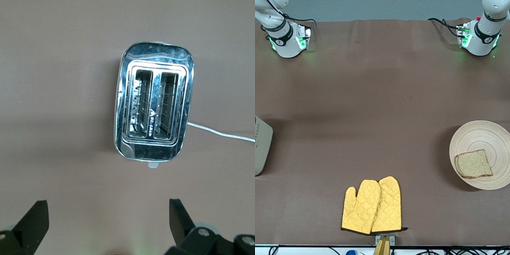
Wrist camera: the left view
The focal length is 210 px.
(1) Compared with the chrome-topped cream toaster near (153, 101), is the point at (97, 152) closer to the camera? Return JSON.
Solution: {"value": false}
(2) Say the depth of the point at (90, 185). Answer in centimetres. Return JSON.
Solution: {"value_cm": 64.7}
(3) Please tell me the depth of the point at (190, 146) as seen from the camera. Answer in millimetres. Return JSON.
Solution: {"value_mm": 638}
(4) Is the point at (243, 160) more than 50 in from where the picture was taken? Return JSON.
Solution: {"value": false}
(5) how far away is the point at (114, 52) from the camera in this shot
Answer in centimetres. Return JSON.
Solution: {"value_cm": 57.8}
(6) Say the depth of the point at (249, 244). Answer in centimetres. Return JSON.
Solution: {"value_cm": 9.4}
